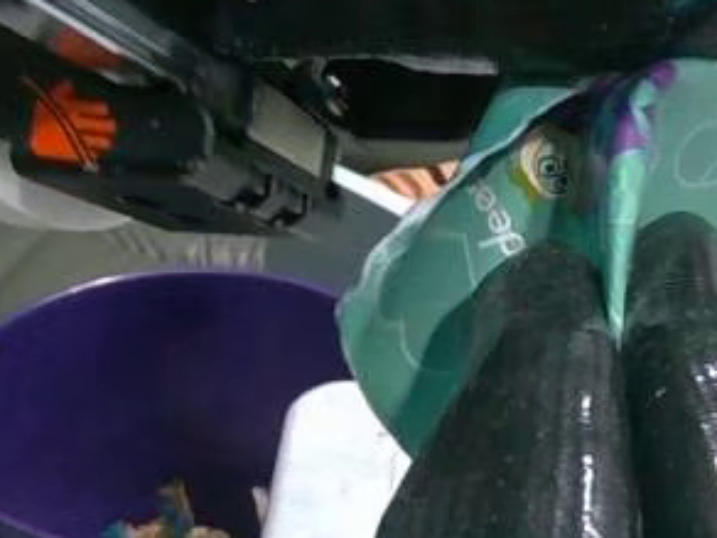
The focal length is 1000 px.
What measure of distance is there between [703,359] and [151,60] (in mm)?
67

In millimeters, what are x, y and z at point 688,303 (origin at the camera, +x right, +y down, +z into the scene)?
(28, 3, 82)

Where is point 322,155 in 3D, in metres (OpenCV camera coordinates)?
(-0.004, -0.015, 0.135)

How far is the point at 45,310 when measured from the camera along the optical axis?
70.8 cm

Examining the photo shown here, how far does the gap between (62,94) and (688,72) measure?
71mm

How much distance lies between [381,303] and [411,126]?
1.72 inches

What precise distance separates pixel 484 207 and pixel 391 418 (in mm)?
25

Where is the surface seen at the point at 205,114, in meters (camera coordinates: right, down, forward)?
(-0.016, -0.017, 0.113)

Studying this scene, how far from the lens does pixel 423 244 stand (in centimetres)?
10.7

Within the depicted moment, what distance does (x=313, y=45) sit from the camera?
108 millimetres

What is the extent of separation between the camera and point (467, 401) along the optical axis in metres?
0.069

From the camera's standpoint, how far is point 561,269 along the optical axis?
9.4 cm

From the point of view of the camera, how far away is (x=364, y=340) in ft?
0.352

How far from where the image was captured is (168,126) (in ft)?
0.373

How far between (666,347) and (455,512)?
0.023 m

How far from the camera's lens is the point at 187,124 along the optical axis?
0.113m

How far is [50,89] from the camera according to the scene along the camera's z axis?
12.1cm
